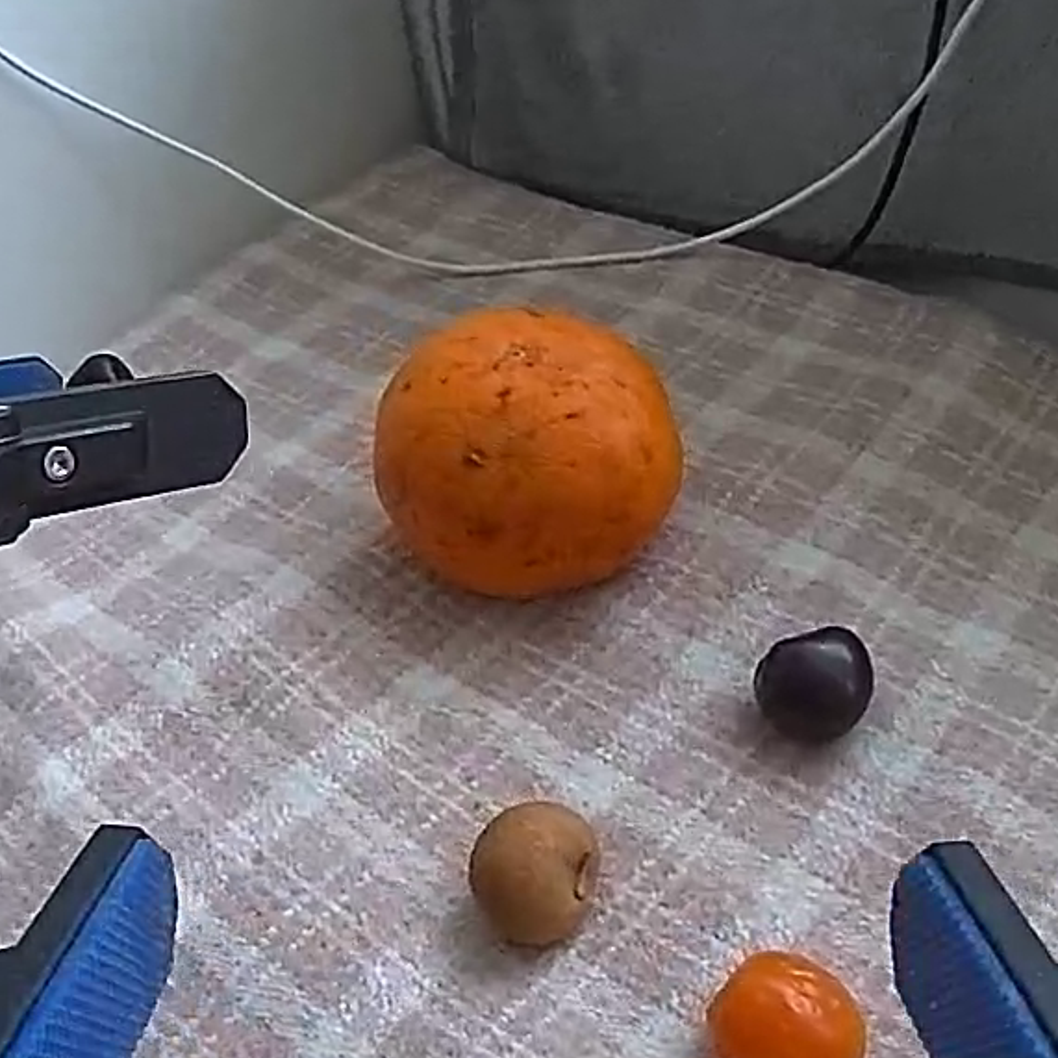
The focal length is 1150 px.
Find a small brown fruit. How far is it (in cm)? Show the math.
Position in the image: (530, 873)
Edge pixels: (533, 801), (533, 947)
Apparent size = 947 - 801 = 146 px
True size ≈ 2.8 cm
Depth = focal length · true size / apparent size = 1150 · 2.8 / 146 = 22.1 cm
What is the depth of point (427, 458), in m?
0.253
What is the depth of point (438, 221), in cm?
41.9
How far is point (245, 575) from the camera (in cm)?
29.2
